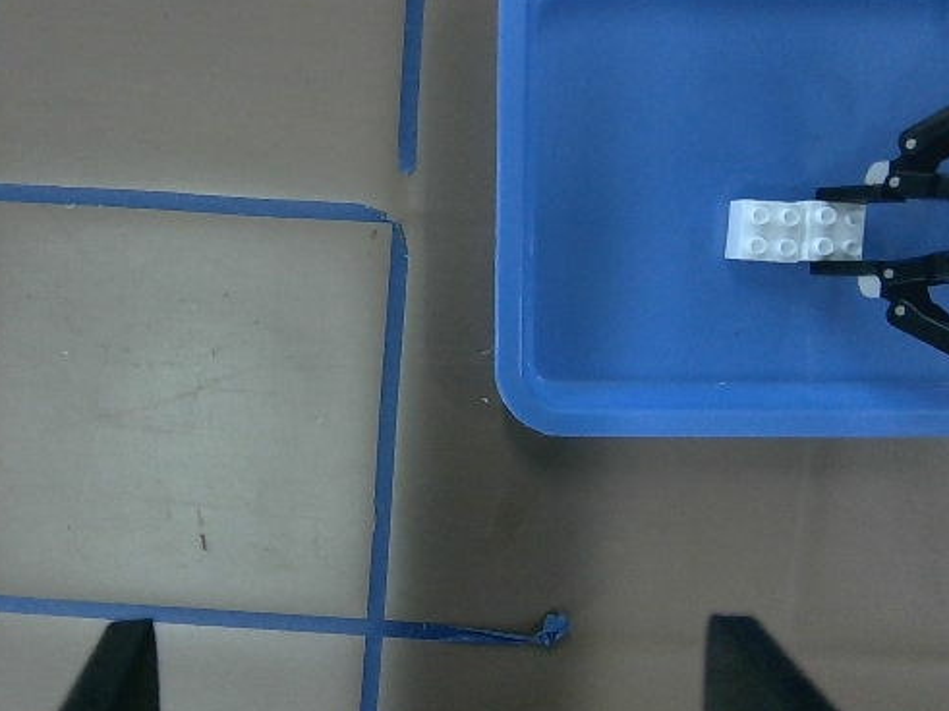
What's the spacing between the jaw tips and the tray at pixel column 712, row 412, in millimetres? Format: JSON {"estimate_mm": 358}
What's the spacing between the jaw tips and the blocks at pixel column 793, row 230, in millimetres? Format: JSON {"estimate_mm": 393}
